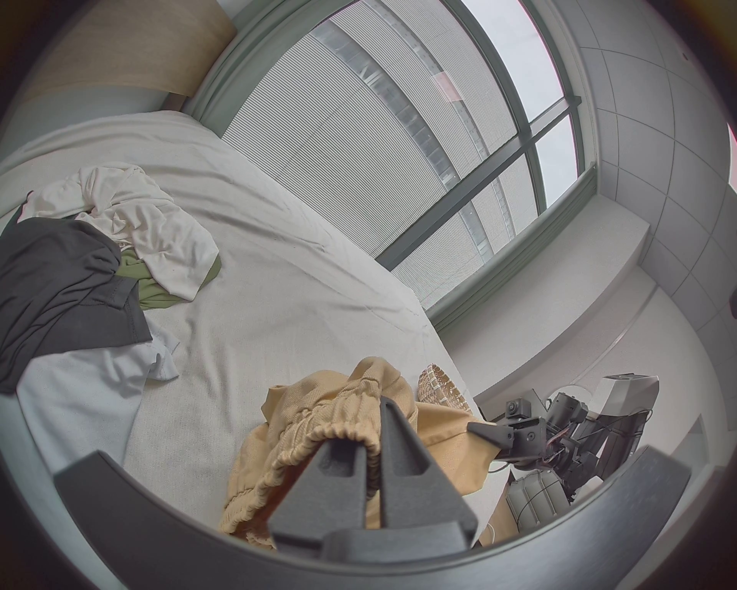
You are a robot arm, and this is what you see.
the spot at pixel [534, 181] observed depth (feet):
4.3
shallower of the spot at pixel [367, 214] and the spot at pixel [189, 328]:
spot at pixel [189, 328]
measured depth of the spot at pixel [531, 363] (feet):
4.9
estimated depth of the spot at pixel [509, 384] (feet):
5.7
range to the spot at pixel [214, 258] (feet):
0.9
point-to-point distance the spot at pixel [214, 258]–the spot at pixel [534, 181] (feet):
7.4
